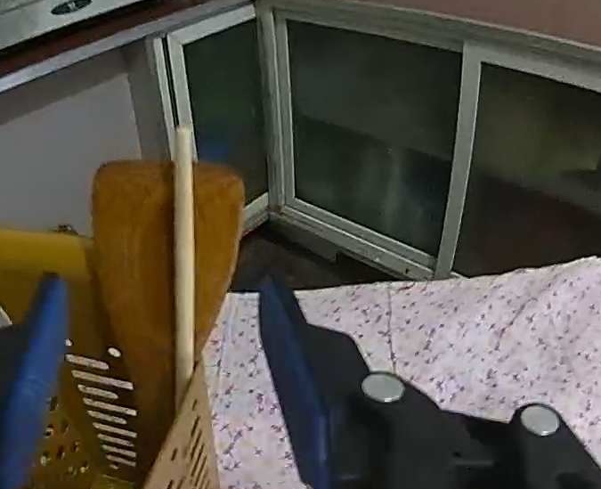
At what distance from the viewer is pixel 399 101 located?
3.768 ft

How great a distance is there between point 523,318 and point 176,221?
292 millimetres

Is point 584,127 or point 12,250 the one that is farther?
point 584,127

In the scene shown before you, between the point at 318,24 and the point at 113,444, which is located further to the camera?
the point at 318,24

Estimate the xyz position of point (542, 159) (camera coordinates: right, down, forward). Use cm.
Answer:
(48.3, -14.0, 99.7)

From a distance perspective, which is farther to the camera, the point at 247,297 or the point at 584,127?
the point at 584,127

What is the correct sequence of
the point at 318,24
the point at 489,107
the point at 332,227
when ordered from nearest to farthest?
the point at 489,107, the point at 318,24, the point at 332,227

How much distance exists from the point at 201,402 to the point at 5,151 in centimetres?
89.7

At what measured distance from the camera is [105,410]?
0.231 metres

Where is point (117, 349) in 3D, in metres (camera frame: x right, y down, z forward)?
(-0.069, 0.043, 0.205)

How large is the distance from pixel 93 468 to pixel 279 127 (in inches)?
46.03

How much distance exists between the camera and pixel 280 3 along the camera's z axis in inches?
44.93

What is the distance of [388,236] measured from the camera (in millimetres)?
1377

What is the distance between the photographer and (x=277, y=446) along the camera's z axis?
11.86 inches

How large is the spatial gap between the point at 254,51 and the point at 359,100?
0.280 m

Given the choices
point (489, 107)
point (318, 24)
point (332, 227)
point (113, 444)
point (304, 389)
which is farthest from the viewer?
point (332, 227)

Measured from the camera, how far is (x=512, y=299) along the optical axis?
38.4 centimetres

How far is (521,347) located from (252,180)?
116.0 centimetres

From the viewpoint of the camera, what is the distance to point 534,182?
3.395ft

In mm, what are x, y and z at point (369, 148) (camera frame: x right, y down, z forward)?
(166, -221, 1287)

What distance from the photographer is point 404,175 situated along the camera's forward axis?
1255 mm

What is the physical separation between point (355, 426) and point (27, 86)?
1006mm

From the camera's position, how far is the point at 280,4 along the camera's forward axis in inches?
45.13
